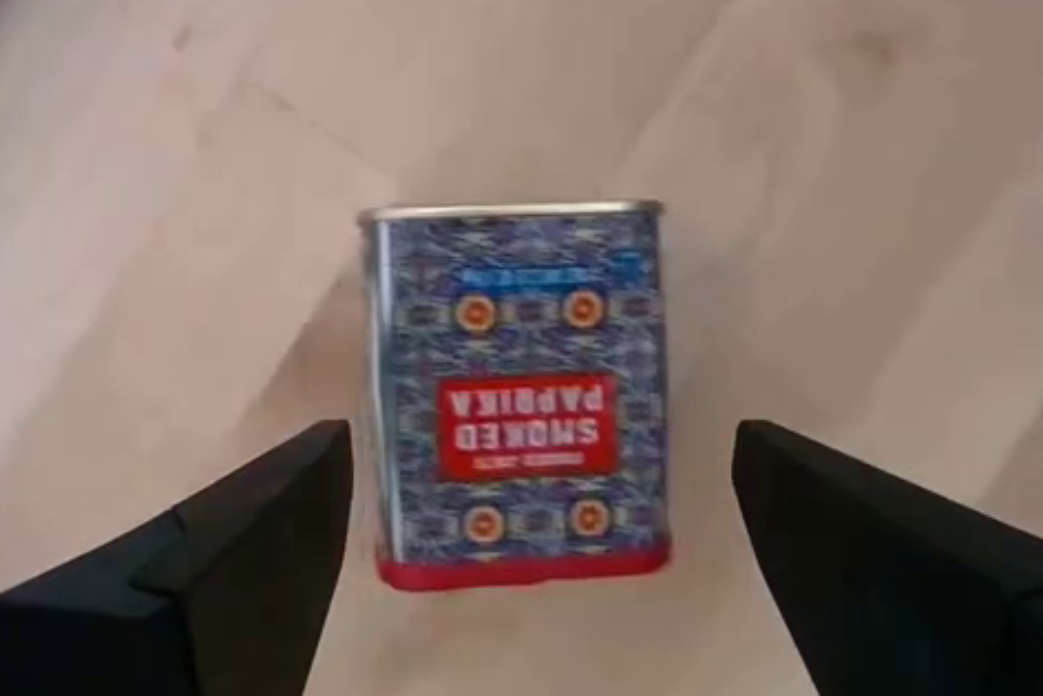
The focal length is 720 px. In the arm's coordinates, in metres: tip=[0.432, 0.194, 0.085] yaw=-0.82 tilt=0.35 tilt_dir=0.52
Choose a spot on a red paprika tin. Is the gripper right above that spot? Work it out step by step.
Red paprika tin: at (515, 396)
Spot straight below the gripper: (511, 430)
Error right in the picture ≈ 0.000 m
Error up in the picture ≈ 0.006 m
Picture right, in the arm's axes = (cos(yaw), sin(yaw)) = (cos(-0.82), sin(-0.82)) = (0.682, -0.731)
Picture up, in the arm's axes = (-sin(yaw), cos(yaw)) = (0.731, 0.682)
Move = error right * picture right + error up * picture up = 0.000 * (0.682, -0.731) + 0.006 * (0.731, 0.682) = (0.004, 0.004) m
Target = tip + move = (0.432, 0.194) + (0.004, 0.004) = (0.436, 0.198) m
Distance to move = sqrt(0.004^2 + 0.004^2) = 0.006 m
Lined up (within 0.02 m)? 0.006 < 0.02, so yes
